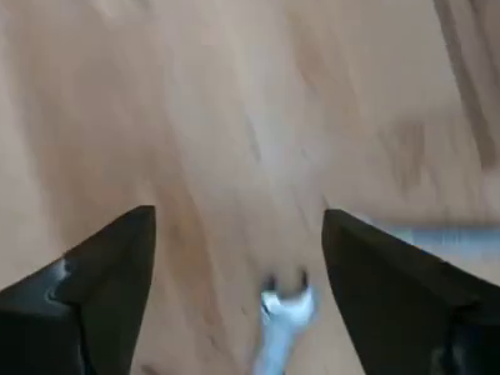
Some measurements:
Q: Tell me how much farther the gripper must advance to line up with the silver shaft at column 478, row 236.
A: Close to 4.3 centimeters.
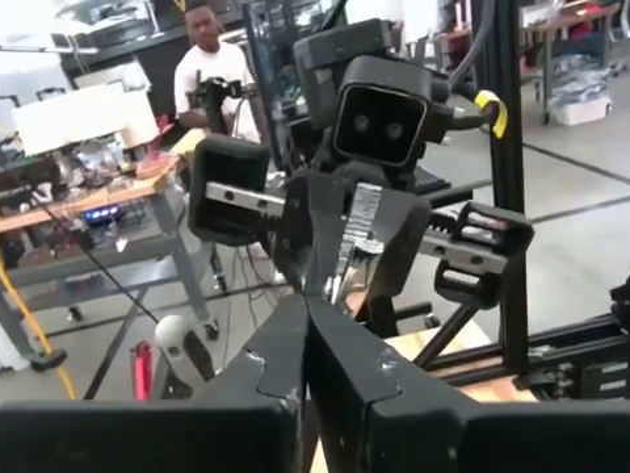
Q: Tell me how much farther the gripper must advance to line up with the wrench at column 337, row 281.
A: Close to 7.3 centimeters.
